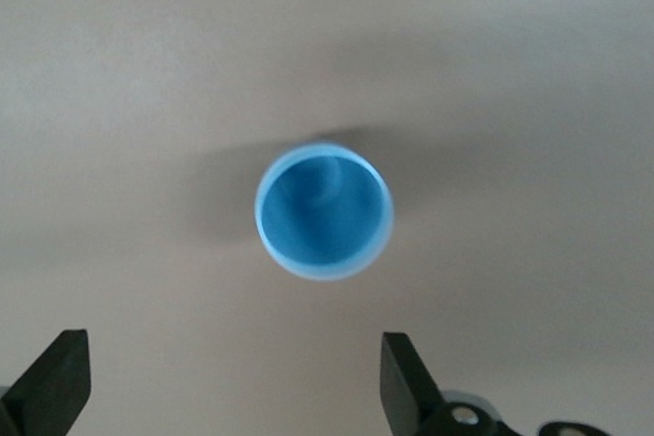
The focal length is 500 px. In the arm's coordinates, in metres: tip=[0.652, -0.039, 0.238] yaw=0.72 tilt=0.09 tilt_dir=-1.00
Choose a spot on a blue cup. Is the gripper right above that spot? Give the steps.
Blue cup: pixel (322, 200)
Going straight down, the gripper lands at: (256, 202)
Error right in the picture ≈ 0.052 m
Error up in the picture ≈ 0.001 m
Picture right, in the arm's axes = (cos(yaw), sin(yaw)) = (cos(0.72), sin(0.72)) = (0.752, 0.659)
Picture up, in the arm's axes = (-sin(yaw), cos(yaw)) = (-0.659, 0.752)
Move = error right * picture right + error up * picture up = 0.052 * (0.752, 0.659) + 0.001 * (-0.659, 0.752) = (0.038, 0.035) m
Goal = tip + move = (0.652, -0.039) + (0.038, 0.035) = (0.690, -0.004) m
Distance to move = sqrt(0.038^2 + 0.035^2) = 0.052 m
Lined up (within 0.02 m)? 0.052 >= 0.02, so no
